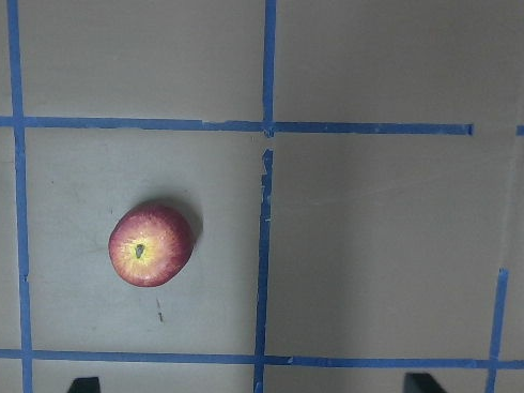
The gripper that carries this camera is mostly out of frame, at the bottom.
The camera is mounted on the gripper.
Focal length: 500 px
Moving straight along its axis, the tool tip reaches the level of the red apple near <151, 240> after 27 centimetres.
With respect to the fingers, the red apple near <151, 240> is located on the left.
